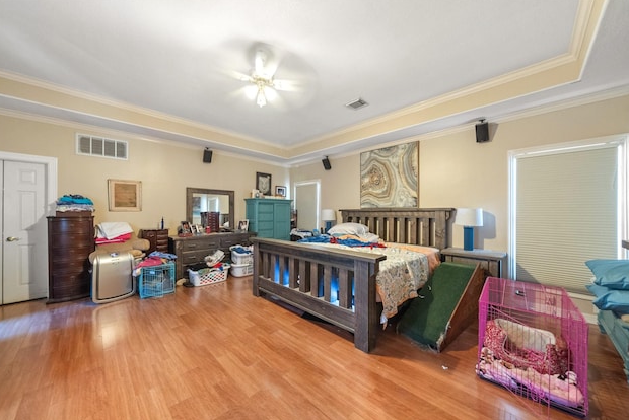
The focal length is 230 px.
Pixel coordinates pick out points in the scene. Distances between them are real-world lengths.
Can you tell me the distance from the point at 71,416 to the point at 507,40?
4.26m

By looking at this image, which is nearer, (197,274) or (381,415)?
(381,415)

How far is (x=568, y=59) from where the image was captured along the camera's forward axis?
2.23 metres

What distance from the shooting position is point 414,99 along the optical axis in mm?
3171

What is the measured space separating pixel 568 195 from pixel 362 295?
273 centimetres

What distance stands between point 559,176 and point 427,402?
2953 millimetres

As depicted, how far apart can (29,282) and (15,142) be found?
1908mm

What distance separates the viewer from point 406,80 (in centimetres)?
269

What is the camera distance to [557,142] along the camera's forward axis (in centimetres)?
269

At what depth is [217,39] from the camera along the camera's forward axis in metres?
2.03

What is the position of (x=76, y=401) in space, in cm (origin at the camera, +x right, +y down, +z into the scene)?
(-156, 125, 148)

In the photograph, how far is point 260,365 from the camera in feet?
6.07

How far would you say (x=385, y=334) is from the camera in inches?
93.7

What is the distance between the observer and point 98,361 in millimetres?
1870

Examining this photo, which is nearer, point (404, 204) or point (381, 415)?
point (381, 415)

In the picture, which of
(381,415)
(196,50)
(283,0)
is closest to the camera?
(381,415)

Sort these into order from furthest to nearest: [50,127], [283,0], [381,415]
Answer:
1. [50,127]
2. [283,0]
3. [381,415]

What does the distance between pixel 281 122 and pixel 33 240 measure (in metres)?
3.98

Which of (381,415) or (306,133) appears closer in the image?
(381,415)

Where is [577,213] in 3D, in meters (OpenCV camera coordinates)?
(2.98, 0.04, 2.59)

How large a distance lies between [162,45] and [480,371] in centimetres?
384

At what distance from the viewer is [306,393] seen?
5.18 feet

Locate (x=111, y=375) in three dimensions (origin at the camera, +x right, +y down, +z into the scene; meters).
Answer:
(-1.54, 1.26, 1.71)
